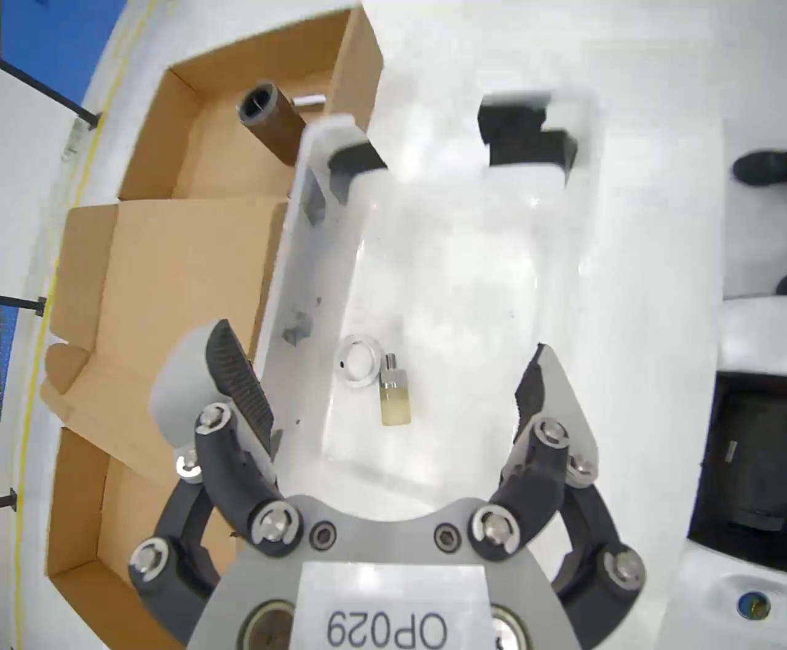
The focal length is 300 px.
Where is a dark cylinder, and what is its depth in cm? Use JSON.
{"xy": [266, 111], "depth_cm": 28.5}
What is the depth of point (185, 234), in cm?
31.3
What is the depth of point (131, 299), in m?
0.344
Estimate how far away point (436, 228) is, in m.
0.274
